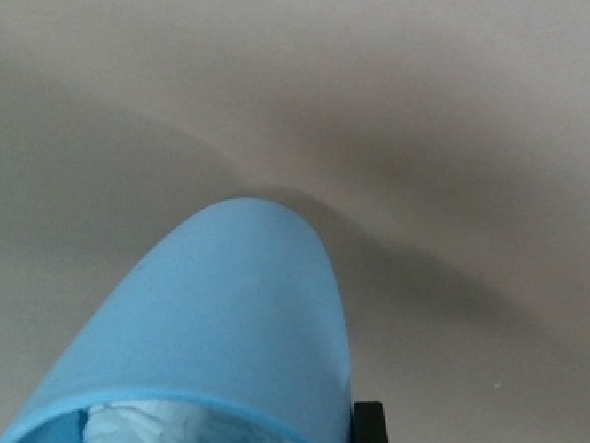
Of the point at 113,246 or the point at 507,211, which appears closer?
the point at 507,211

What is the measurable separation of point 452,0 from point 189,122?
110mm

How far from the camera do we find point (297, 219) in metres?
0.251

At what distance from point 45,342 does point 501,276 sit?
208 mm

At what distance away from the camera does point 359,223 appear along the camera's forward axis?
0.257 metres

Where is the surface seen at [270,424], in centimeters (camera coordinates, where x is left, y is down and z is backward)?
(0.4, 3.8, -12.0)

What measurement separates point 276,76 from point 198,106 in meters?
0.033

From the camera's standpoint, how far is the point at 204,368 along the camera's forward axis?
12.6 cm

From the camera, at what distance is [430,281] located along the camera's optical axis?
10.43 inches

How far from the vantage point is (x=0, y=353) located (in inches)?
12.19

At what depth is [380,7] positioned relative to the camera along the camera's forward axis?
0.221m

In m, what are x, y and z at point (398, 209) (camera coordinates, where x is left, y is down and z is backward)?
(-0.043, -0.005, -0.252)

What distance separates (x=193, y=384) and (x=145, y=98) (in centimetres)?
15.4

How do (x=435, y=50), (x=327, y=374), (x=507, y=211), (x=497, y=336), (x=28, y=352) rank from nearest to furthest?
(x=327, y=374) → (x=435, y=50) → (x=507, y=211) → (x=497, y=336) → (x=28, y=352)

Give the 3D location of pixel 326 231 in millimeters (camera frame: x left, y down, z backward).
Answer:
(-14, 4, -260)

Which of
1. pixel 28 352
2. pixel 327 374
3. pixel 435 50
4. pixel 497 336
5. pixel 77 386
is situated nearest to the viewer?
pixel 77 386

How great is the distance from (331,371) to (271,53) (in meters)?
0.130

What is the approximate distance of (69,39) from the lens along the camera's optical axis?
0.794ft

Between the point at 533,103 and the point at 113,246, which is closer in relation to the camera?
the point at 533,103

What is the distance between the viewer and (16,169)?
268 mm

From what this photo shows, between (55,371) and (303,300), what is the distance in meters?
0.063

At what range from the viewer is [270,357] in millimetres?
137

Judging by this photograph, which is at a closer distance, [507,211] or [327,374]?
[327,374]
